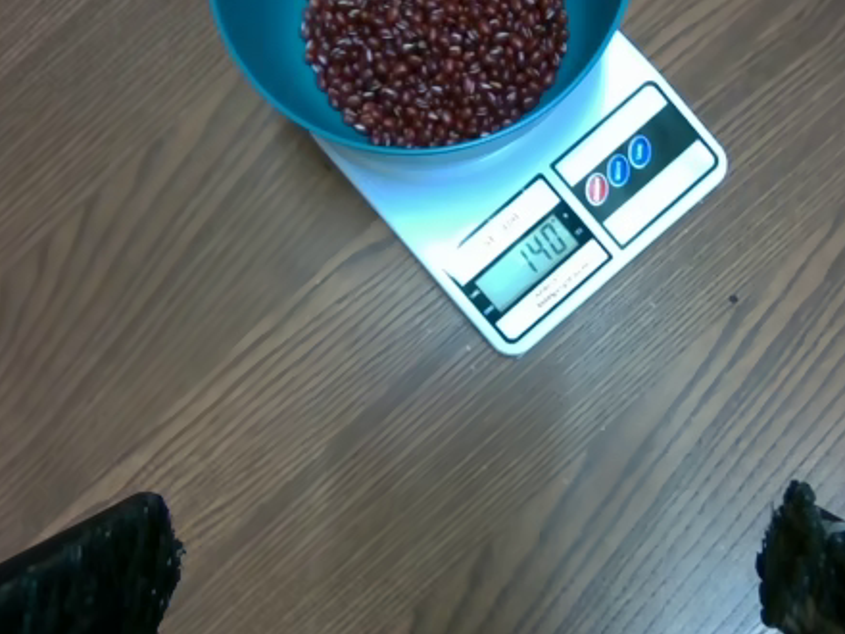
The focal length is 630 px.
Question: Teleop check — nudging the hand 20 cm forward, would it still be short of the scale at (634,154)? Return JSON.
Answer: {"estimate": true}

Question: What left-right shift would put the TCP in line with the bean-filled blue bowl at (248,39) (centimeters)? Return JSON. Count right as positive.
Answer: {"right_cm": -9.5}

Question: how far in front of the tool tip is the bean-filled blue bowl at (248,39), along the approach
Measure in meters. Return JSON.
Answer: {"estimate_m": 0.207}

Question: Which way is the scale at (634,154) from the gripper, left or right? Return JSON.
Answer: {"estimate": "right"}

